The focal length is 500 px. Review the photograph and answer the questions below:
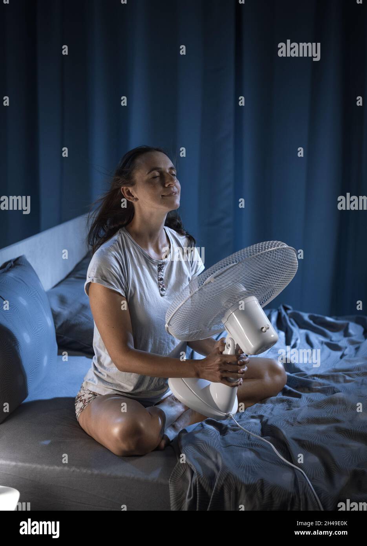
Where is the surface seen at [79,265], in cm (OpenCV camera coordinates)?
(-51, -4, 242)

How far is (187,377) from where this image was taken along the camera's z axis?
133 centimetres

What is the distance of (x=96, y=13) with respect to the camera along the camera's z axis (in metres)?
2.67

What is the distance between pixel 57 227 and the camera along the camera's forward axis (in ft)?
7.69

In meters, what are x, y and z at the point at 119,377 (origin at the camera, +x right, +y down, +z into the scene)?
(-0.19, 0.30, 1.45)

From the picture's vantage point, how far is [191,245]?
1.74 meters

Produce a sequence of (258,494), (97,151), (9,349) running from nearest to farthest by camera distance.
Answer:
(258,494), (9,349), (97,151)

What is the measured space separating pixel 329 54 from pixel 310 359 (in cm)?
177

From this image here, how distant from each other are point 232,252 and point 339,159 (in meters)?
0.81

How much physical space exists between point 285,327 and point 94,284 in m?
1.11

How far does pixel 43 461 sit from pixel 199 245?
5.93 ft

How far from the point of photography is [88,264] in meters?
2.43

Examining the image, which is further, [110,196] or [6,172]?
[6,172]

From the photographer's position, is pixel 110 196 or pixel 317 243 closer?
pixel 110 196

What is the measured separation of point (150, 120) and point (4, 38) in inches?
34.1

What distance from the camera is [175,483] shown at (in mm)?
1189

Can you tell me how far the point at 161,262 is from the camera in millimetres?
1538

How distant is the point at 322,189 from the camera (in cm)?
286

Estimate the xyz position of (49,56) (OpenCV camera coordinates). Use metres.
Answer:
(-0.73, -1.18, 2.72)

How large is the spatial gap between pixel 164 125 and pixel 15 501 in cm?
215

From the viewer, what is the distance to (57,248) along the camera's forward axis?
7.58 feet

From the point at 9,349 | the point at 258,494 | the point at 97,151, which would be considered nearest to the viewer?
the point at 258,494
